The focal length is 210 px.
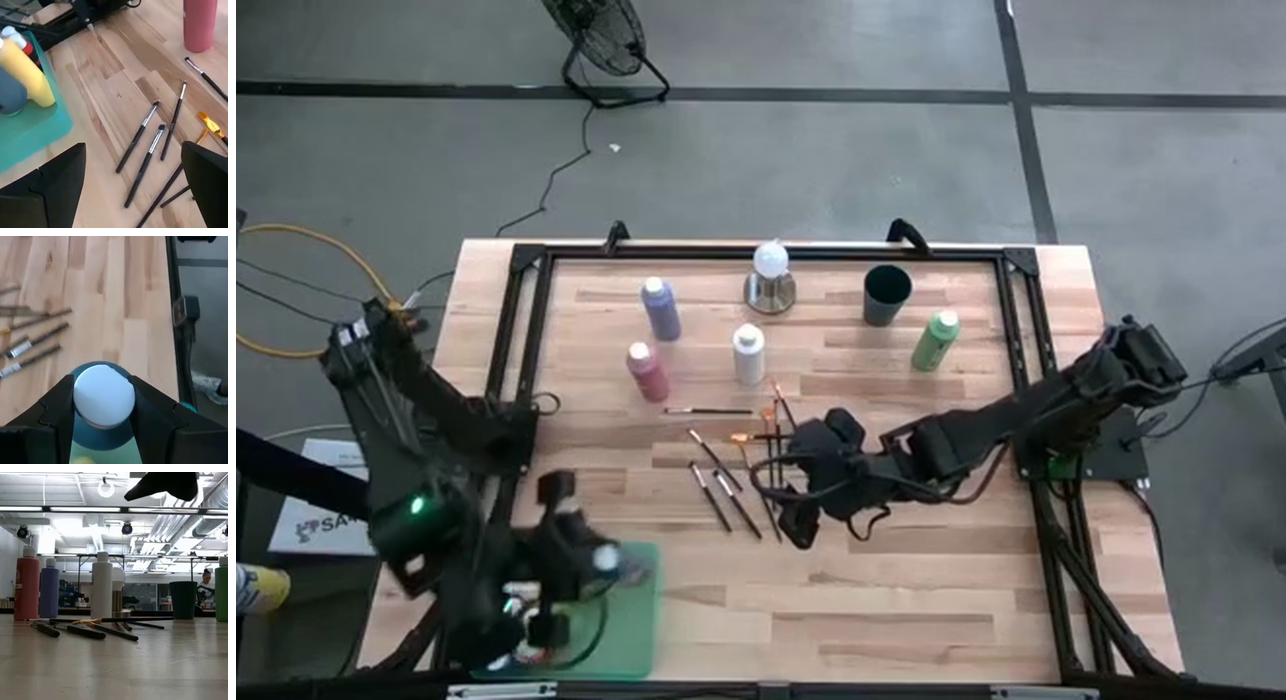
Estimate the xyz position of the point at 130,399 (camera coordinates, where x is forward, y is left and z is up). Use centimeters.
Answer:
(9.0, -0.7, -2.1)

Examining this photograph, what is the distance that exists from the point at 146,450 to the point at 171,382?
316 mm

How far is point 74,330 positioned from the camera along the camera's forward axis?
1.307ft

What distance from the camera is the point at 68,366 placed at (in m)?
0.371

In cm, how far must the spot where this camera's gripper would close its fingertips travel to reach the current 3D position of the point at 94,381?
1.6

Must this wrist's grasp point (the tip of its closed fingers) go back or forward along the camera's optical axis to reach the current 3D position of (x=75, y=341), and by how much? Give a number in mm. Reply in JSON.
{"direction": "forward", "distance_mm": 281}

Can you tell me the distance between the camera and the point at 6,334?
380 mm

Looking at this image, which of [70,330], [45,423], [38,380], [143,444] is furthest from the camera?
[70,330]

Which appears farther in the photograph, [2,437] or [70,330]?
[70,330]

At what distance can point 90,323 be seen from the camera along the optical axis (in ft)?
1.338

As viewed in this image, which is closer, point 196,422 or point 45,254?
point 196,422

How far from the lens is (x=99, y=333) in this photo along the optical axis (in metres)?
0.402

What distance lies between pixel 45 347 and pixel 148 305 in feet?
0.735

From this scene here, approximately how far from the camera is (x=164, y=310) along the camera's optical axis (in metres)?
0.435

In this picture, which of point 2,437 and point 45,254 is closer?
point 2,437

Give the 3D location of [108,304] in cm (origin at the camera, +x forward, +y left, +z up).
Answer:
(42.7, 1.4, 9.5)

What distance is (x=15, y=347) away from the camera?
37.2 centimetres

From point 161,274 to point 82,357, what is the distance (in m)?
0.254

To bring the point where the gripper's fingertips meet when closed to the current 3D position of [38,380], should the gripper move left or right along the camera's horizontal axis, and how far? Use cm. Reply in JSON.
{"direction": "left", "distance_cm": 12.9}

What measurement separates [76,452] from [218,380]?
41.92 inches

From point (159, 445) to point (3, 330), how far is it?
0.397 m

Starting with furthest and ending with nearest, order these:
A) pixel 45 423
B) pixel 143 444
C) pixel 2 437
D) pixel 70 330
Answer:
1. pixel 70 330
2. pixel 143 444
3. pixel 45 423
4. pixel 2 437

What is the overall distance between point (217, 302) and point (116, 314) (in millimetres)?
1286

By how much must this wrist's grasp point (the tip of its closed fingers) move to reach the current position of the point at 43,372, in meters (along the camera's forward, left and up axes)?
(0.253, 0.122, -0.021)

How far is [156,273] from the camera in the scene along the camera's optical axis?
467mm

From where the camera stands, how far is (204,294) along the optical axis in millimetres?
1504

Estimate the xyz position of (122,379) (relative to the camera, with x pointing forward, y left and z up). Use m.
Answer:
(0.097, -0.004, -0.014)
